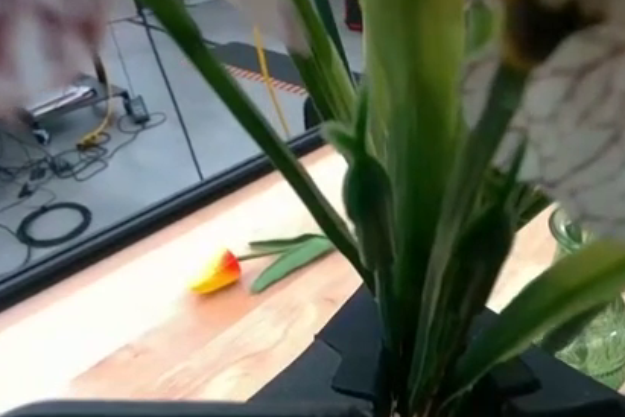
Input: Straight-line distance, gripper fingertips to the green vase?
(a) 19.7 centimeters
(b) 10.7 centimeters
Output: (a)
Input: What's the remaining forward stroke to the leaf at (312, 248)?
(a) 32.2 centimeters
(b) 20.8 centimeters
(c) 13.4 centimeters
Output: (a)
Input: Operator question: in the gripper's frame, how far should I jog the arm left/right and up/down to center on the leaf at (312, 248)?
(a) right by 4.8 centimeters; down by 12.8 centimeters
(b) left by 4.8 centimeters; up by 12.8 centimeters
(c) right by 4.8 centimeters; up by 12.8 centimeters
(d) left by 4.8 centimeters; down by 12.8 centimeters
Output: (d)
